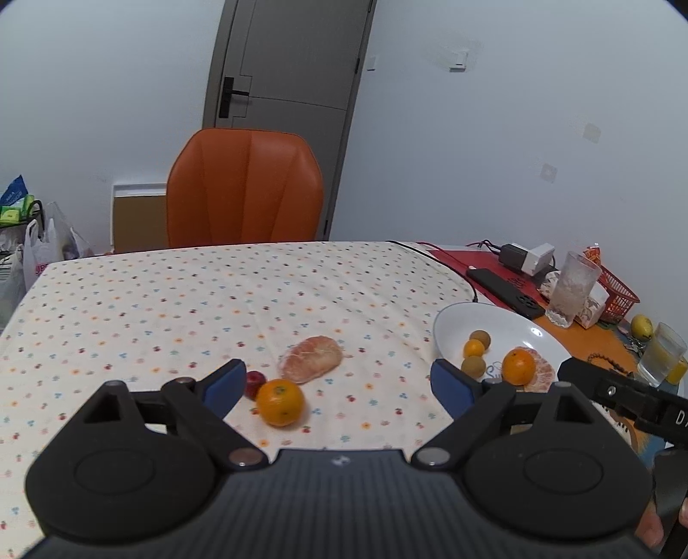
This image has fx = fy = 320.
**Question:** What's the depth of the spot at [268, 366] in this frame (centimetres)?
**Answer:** 29.3 cm.

**Question:** What's the depth of the spot at [104, 105] in this frame (centimetres)?
**Answer:** 111.8 cm.

**Question:** What's the depth of the spot at [359, 169] in this frame (centimetres)?
**Answer:** 175.3 cm.

